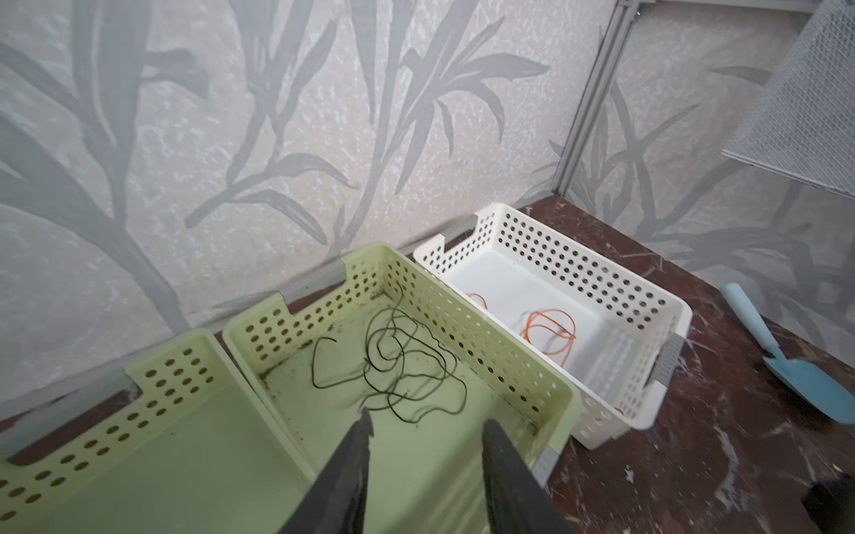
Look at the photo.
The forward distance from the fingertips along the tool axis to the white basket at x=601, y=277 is 32.3 cm.
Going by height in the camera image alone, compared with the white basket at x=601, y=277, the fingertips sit lower.
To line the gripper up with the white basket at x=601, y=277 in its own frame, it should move 25.8 cm right and 12.4 cm down.
